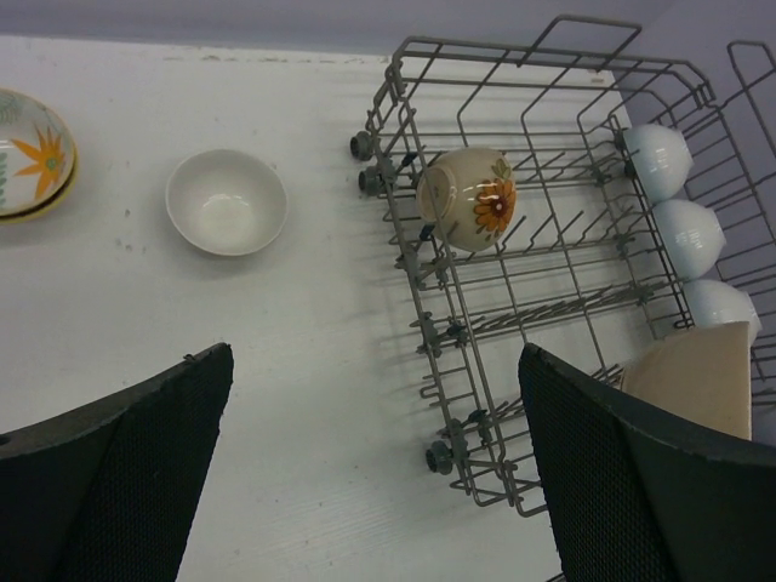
The white bowl at column 227, row 203 has a width of 4.5 inches.
To fit around the floral bowl at column 467, row 194, the fingers should spread 4.3 inches.
The camera sees the white bowl at column 227, row 203 at a depth of 20.3 inches.
From where the picture was taken, the patterned bowl at column 36, row 140 is about 17.1 inches away.
